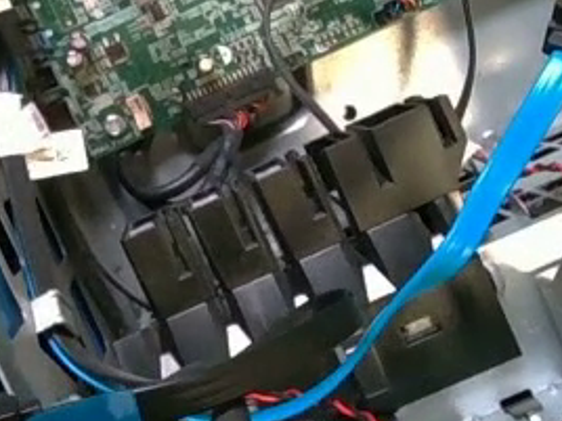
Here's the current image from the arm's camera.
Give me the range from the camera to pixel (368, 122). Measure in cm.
Approximately 24.8 centimetres.
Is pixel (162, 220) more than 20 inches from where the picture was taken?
No.
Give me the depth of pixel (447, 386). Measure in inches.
Approximately 9.5 inches.
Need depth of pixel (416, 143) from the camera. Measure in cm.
Approximately 23.8 centimetres.
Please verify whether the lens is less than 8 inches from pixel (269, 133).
No.
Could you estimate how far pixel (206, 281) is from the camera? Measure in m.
Approximately 0.237 metres.
